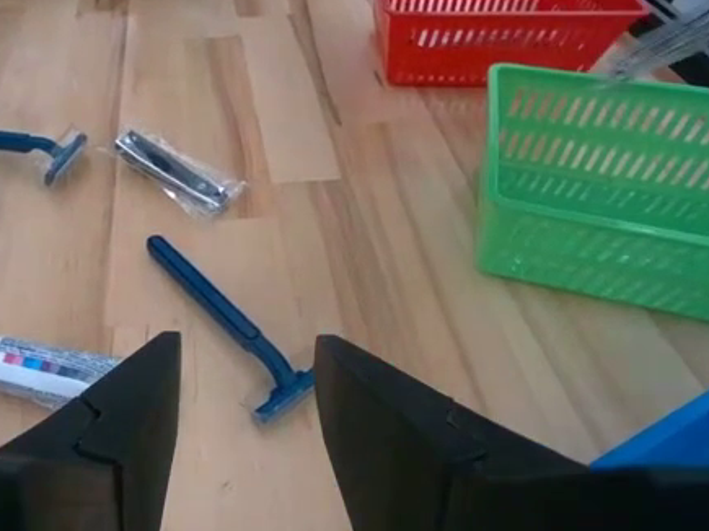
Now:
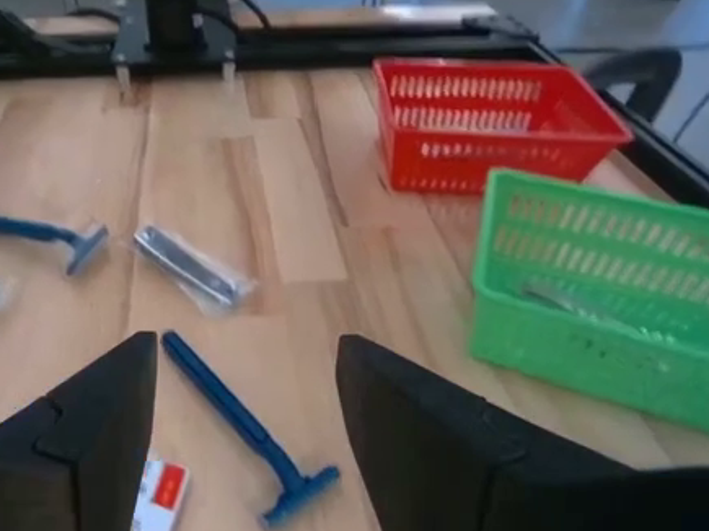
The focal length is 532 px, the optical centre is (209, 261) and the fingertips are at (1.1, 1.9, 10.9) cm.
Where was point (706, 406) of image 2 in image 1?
out of view
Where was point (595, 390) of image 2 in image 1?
[604, 292]
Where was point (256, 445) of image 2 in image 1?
[246, 342]
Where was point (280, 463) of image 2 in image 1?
[272, 359]
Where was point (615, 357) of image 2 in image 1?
[623, 257]
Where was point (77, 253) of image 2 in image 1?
[56, 162]
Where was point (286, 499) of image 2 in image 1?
[278, 393]
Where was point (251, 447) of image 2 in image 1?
[241, 344]
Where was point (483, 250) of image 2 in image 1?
[490, 156]
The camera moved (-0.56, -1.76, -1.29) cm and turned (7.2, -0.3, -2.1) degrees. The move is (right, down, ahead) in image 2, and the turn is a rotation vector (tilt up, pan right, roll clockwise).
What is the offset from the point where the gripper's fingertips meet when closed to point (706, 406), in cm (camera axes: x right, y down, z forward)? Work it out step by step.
Match in image 1: out of view, so can't triangulate
Depth by eye: about 23.3 cm
Right of the camera: about 22.0 cm
Down from the camera: about 6.4 cm
Offset = (right, down, depth) - fingertips = (22.0, 6.4, 23.3) - (1.1, 1.9, 10.9) = (20.9, 4.5, 12.4) cm
Is that point where the fingertips would close? no
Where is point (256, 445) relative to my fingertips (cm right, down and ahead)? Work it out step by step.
Match in image 1: (246, 342)
Lens distortion: small
With the camera's turn undone = (246, 342) rotated by (-7.2, 0.3, 2.1) degrees = (246, 414)
Disparity in y = 414 - 445 = -31 px
Pixels from centre = 414 - 261 = 153 px
Depth = (focal length * move down - pixels from centre * move ahead) / disparity = (532 * (-1.76) - 153 * (-1.29)) / (-31) = (-936.32 - (-197.37)) / (-31) = -738.95 / (-31) = 23.8 cm
Right of the camera = (x - centre x) * depth / focal length = (256 - 209) * 23.8 / 532 = 2.1 cm
Down from the camera = (y - centre y) * depth / focal length = (445 - 261) * 23.8 / 532 = 8.2 cm
Offset = (right, down, depth) - fingertips = (2.1, 8.2, 23.8) - (1.1, 1.9, 10.9) = (1.0, 6.3, 12.9) cm
Is that point where the fingertips would close? no
